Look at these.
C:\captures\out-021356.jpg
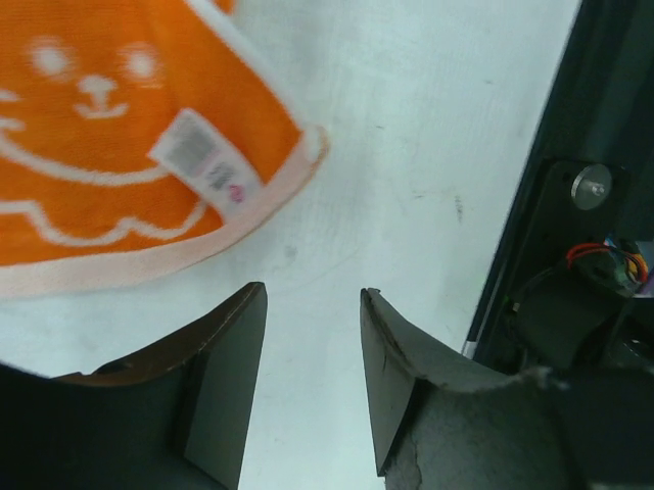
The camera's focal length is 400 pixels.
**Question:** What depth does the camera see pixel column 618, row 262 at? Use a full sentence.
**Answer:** Looking through the camera, pixel column 618, row 262 is about 29.0 cm away.

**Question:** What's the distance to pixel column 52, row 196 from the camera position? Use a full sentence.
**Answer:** Looking through the camera, pixel column 52, row 196 is about 18.2 cm away.

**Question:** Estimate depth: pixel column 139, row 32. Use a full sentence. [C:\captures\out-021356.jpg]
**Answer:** The distance between the camera and pixel column 139, row 32 comes out to 16.6 cm.

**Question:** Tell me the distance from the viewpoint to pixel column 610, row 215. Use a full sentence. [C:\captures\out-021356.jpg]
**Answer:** Relative to the camera, pixel column 610, row 215 sits at a depth of 27.2 cm.

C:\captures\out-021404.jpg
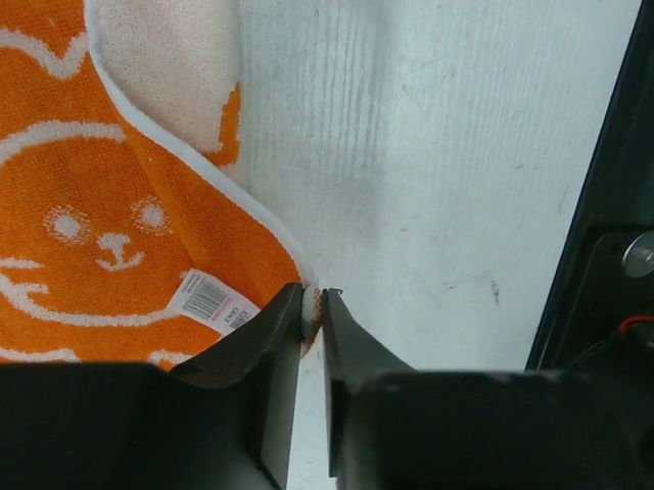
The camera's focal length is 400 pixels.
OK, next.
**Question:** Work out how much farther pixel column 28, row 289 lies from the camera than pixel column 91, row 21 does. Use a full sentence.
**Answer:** The range offset of pixel column 28, row 289 beyond pixel column 91, row 21 is 3.7 cm.

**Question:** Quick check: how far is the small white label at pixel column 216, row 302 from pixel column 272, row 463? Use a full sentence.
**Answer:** A string stretched from the small white label at pixel column 216, row 302 to pixel column 272, row 463 would measure 12.2 cm.

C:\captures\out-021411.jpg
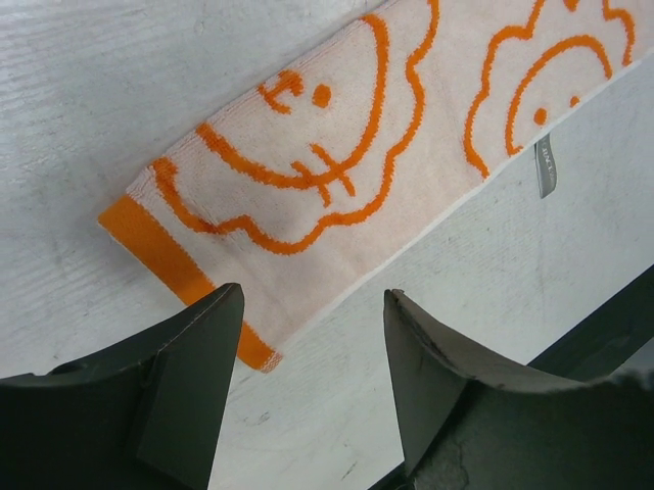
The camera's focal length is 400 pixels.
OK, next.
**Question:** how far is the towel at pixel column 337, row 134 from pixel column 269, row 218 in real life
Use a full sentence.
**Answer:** The estimated distance from the towel at pixel column 337, row 134 to pixel column 269, row 218 is 5.4 cm.

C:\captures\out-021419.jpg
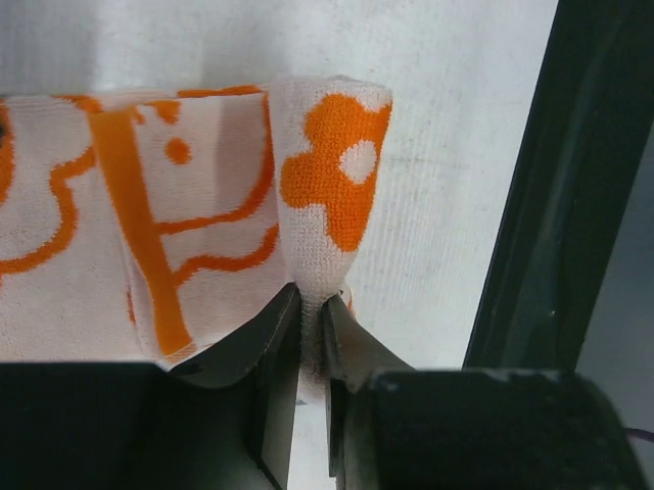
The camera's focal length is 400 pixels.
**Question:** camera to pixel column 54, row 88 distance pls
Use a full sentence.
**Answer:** In camera coordinates, pixel column 54, row 88 has a depth of 15.8 cm.

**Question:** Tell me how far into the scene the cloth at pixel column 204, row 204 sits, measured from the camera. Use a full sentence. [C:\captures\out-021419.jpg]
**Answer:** The cloth at pixel column 204, row 204 sits 19.0 cm from the camera.

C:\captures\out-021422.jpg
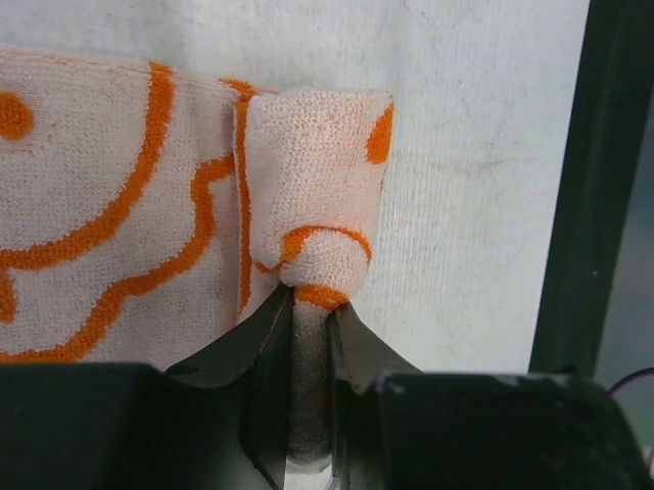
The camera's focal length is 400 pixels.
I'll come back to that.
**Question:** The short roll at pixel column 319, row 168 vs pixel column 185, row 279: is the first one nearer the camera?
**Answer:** Yes.

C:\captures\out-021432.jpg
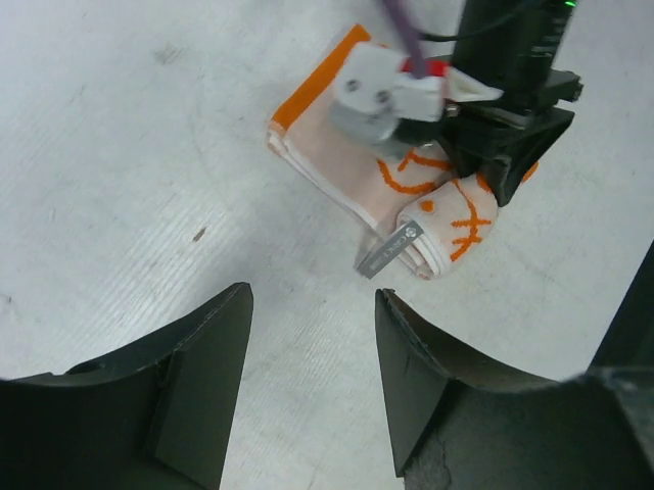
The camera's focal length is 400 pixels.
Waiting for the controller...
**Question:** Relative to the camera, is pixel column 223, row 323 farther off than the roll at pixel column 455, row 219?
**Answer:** No.

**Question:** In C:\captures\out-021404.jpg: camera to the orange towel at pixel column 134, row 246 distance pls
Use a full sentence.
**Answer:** The distance between the lens and the orange towel at pixel column 134, row 246 is 17.4 cm.

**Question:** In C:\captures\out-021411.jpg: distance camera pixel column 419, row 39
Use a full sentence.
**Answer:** The distance between the camera and pixel column 419, row 39 comes out to 20.4 cm.

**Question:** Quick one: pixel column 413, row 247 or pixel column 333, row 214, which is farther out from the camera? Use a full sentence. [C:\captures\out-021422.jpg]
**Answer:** Between pixel column 413, row 247 and pixel column 333, row 214, the one that lies farther from the camera is pixel column 413, row 247.

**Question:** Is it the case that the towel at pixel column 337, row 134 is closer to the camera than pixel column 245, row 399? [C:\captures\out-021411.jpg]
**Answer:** Yes.

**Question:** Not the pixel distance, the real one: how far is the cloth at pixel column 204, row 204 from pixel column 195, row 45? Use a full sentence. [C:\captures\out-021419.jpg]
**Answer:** Measured point to point, the cloth at pixel column 204, row 204 and pixel column 195, row 45 are 7.0 cm apart.

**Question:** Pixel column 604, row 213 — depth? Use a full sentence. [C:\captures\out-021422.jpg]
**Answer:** The photo places pixel column 604, row 213 at a depth of 33.8 cm.

